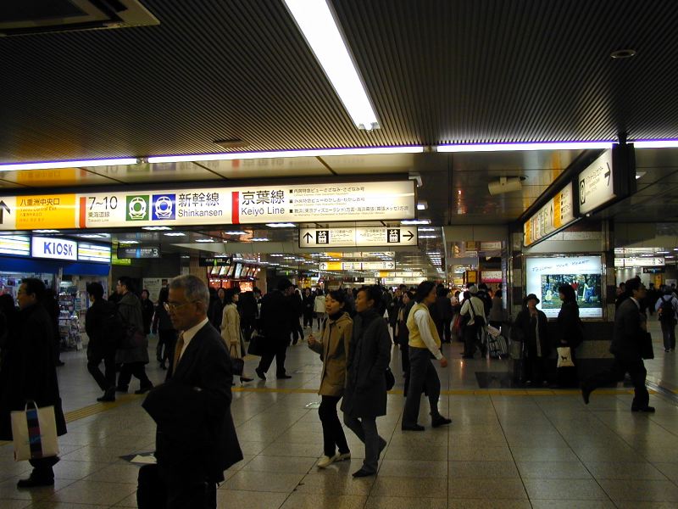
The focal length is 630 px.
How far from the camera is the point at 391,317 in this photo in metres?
21.2

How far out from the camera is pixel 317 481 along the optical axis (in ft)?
17.4

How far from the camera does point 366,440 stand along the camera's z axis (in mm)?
5418

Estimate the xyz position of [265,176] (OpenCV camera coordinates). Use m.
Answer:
(-0.97, -1.03, 8.32)

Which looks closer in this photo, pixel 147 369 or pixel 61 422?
pixel 61 422

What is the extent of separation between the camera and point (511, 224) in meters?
14.0

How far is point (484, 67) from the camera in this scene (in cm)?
435

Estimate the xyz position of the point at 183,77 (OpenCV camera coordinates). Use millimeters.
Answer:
(-1135, -1289, 4586)

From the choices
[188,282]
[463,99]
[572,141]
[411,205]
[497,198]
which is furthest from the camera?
[497,198]

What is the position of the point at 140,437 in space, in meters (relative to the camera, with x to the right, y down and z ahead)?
(-2.18, 2.00, 6.89)

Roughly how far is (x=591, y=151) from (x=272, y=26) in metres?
4.46

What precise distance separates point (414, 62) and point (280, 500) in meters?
3.39

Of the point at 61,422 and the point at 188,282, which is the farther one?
the point at 61,422

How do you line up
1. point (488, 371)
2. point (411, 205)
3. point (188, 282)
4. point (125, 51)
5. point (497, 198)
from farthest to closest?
1. point (488, 371)
2. point (497, 198)
3. point (411, 205)
4. point (125, 51)
5. point (188, 282)

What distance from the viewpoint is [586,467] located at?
5582 mm

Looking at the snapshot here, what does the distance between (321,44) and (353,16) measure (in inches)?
18.2

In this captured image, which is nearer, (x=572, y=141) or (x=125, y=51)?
(x=125, y=51)

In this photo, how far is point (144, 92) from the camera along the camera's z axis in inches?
195

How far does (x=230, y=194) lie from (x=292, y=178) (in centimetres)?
85

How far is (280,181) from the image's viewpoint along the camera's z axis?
8234mm

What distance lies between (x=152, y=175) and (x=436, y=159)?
147 inches

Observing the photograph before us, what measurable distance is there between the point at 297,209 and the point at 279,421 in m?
2.64

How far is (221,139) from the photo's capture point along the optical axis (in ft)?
21.1
